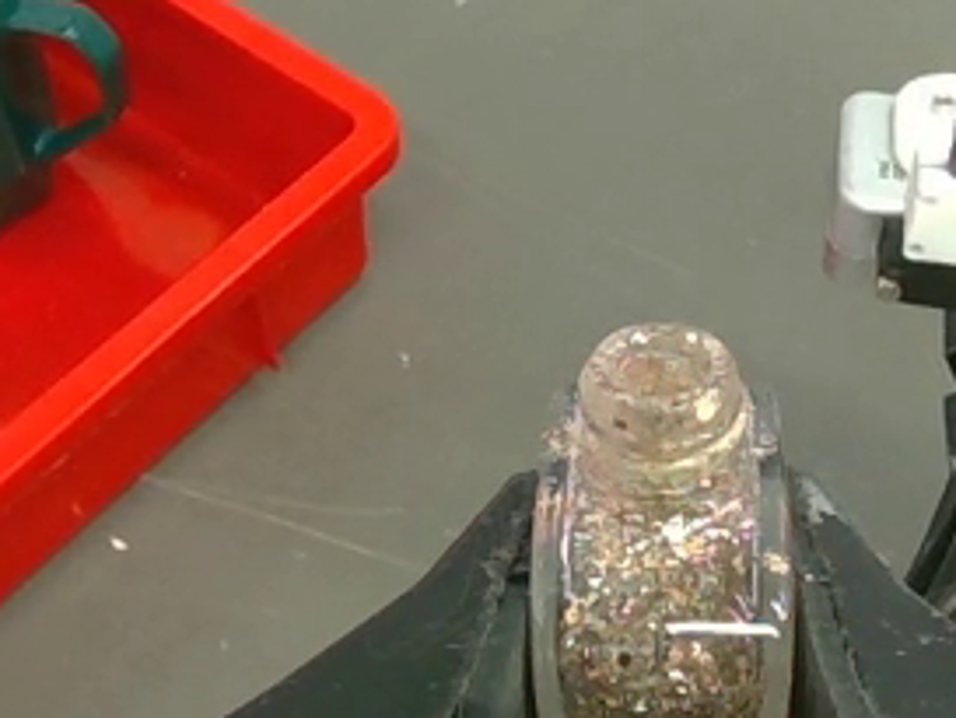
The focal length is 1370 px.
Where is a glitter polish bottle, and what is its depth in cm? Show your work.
Pixel: (660, 530)
Edge pixels: (534, 602), (793, 602)
Size in pixels = 793 − 534 = 259 px
True size ≈ 2.0 cm
Distance from the camera = focal length × true size / size in pixels = 1370 × 2.0 / 259 = 10.6 cm
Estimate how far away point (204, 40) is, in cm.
47.7
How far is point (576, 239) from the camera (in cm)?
52.8
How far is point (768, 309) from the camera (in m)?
0.514
